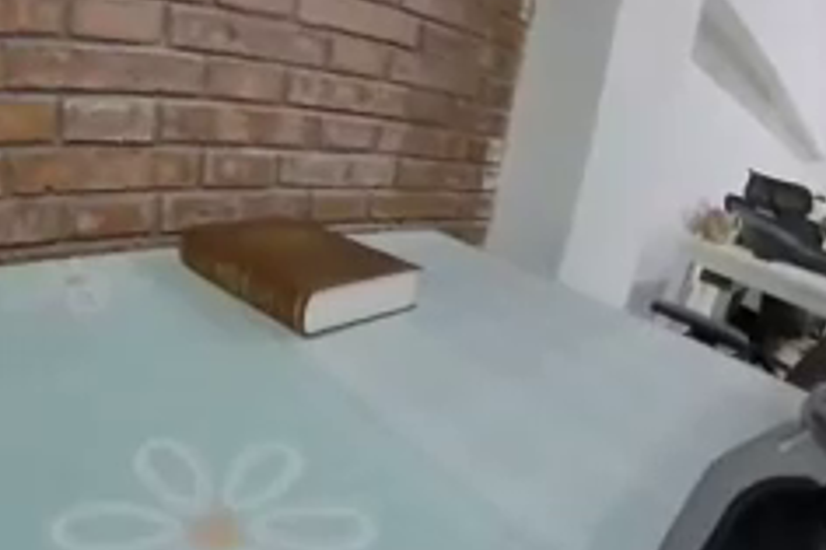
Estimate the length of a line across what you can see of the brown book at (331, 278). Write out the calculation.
Actual size ≈ 21.1 cm
Opposite edges: (204, 278), (414, 278)
Apparent size = 414 − 204 = 210 px
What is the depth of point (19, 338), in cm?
37.2
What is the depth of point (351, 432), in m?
0.338
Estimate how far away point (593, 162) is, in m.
0.940
